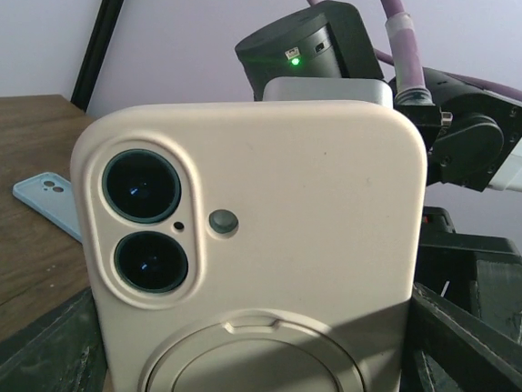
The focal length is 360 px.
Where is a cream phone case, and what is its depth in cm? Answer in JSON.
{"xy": [290, 301], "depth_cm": 8.1}
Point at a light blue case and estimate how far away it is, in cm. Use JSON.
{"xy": [45, 192], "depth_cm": 53.6}
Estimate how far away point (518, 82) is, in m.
0.552
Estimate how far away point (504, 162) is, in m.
0.220
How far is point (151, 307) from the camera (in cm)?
8.1
